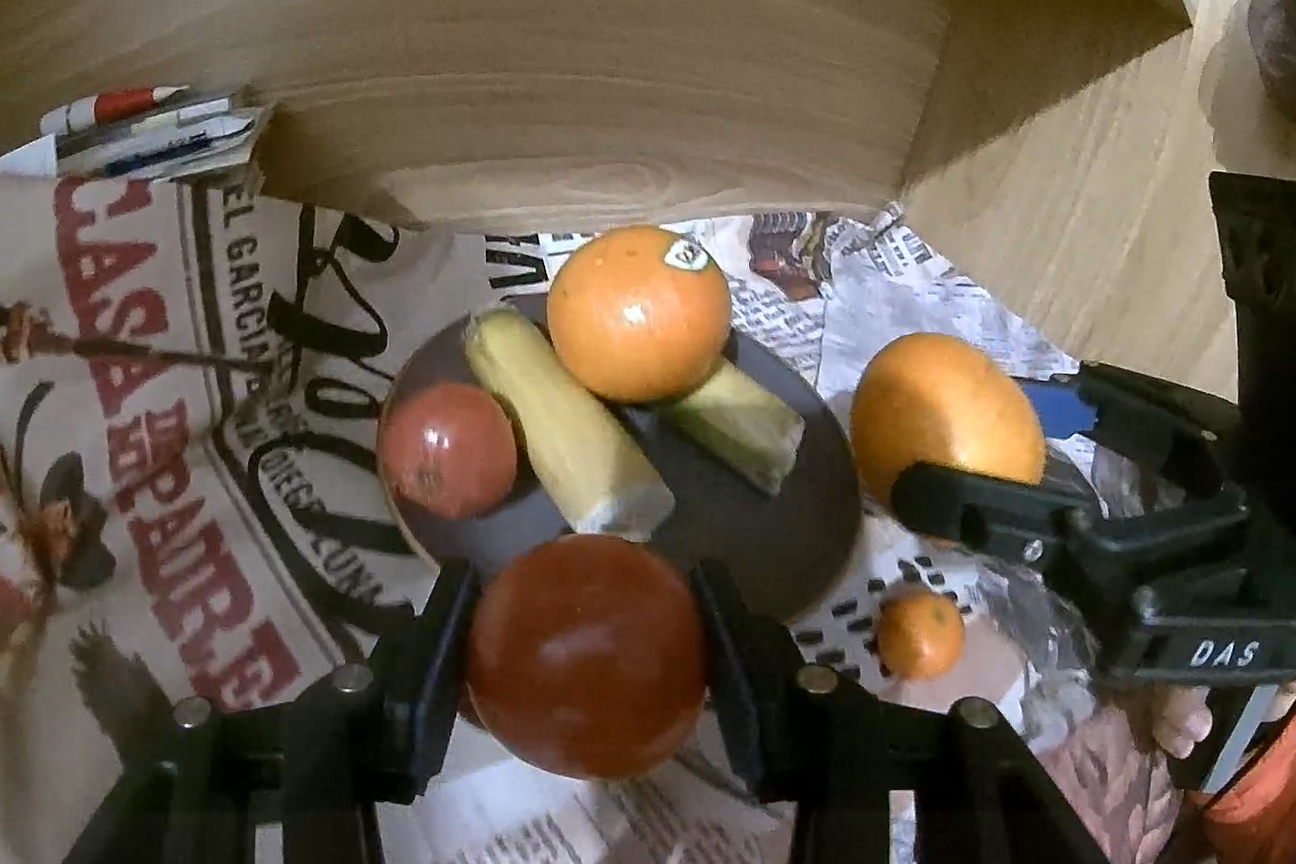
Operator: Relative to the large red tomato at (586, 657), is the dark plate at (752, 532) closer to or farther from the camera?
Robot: farther
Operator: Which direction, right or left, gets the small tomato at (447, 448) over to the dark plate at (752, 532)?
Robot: right
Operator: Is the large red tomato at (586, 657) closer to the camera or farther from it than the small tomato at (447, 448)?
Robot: closer
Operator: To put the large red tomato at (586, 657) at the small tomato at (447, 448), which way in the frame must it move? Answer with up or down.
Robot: up
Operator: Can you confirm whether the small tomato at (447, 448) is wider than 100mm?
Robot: Nope.
